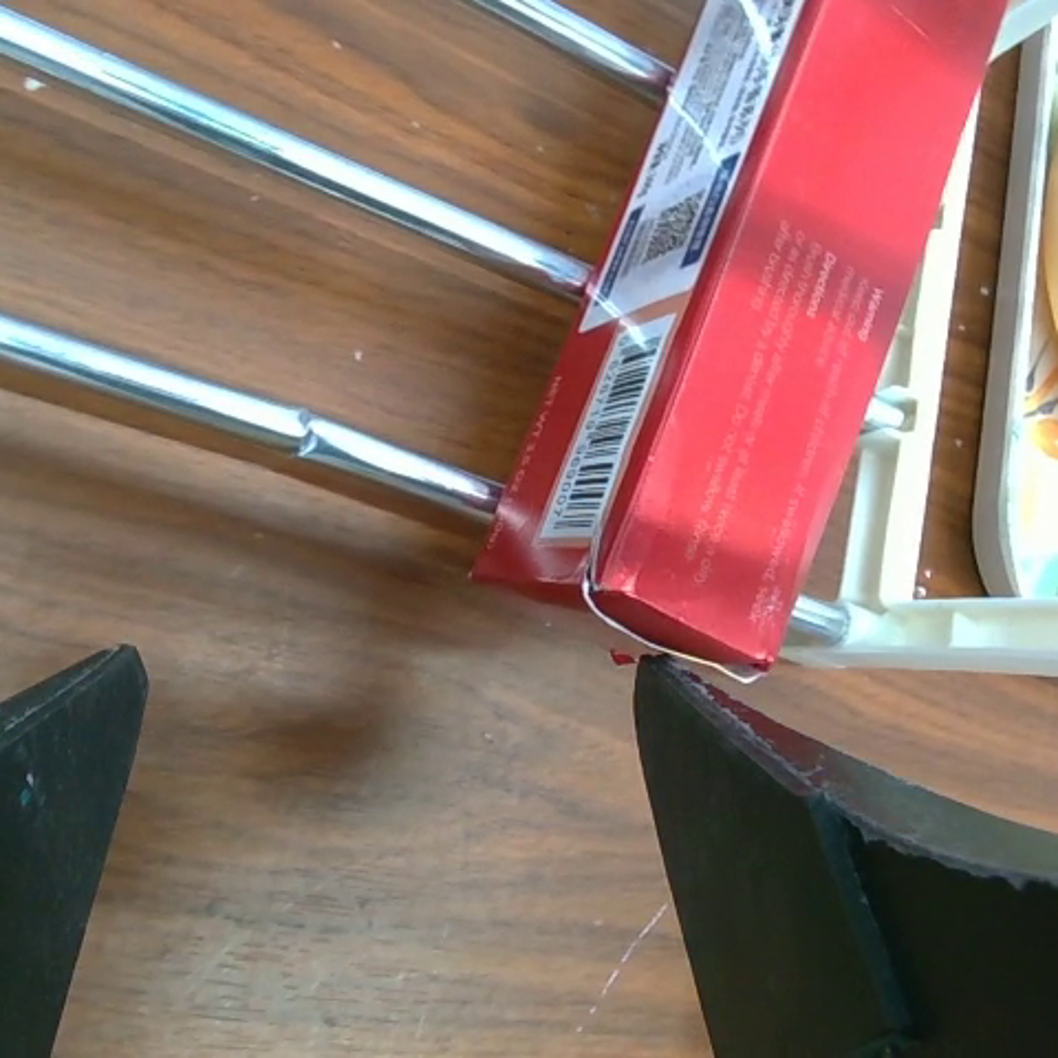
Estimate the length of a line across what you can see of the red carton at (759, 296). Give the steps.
Physical span ≈ 6.0 cm
Edges: (612, 241), (887, 345)
Span in pixels = √((887 − 612)² + (345 − 241)²) = 294 px
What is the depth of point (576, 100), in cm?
22.9
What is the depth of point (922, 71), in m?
0.160
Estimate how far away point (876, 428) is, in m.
0.218
